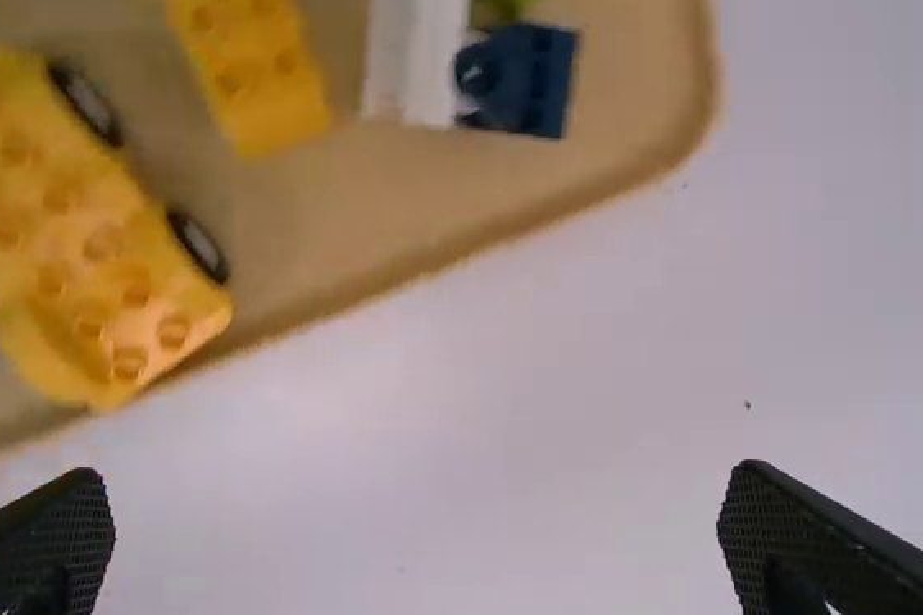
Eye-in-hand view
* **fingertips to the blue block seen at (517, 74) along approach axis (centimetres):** 12.0
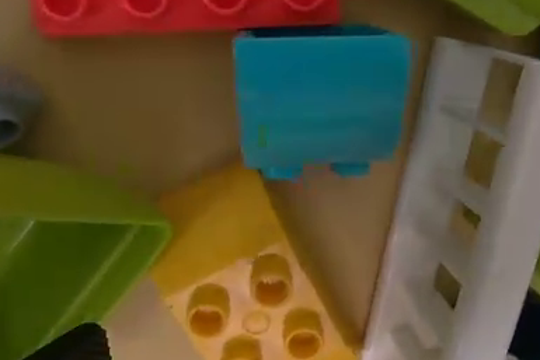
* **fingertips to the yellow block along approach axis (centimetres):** 2.9
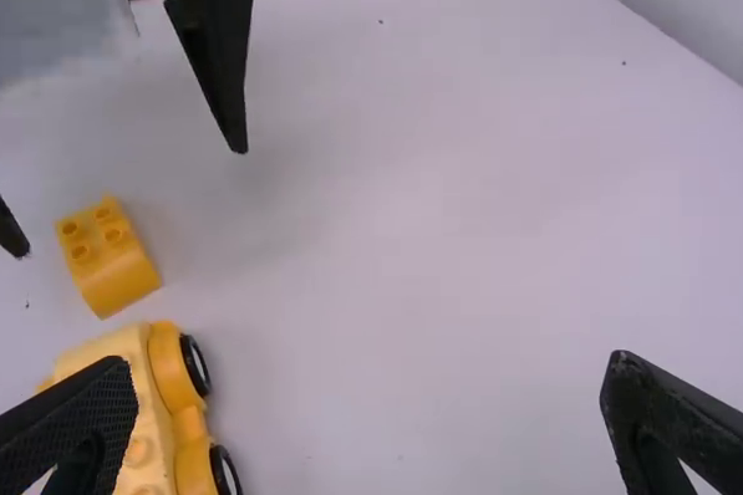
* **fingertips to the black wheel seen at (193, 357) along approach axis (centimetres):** 7.8
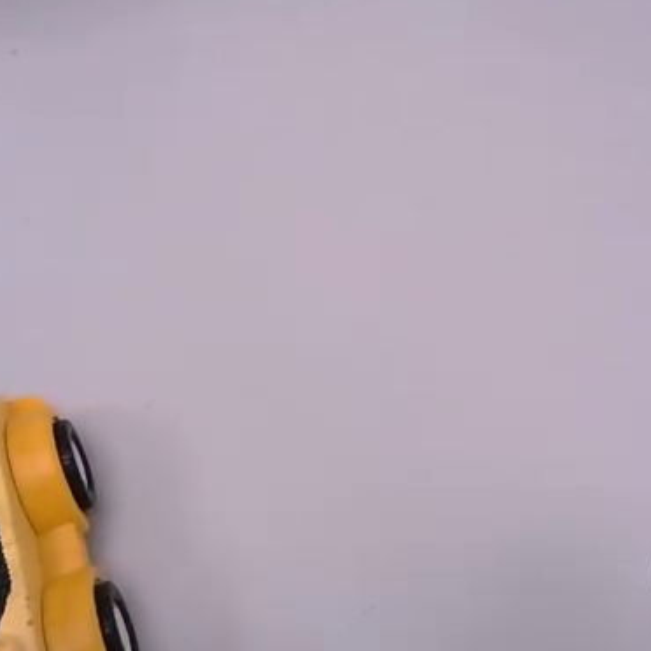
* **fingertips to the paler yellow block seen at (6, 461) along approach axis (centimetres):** 6.5
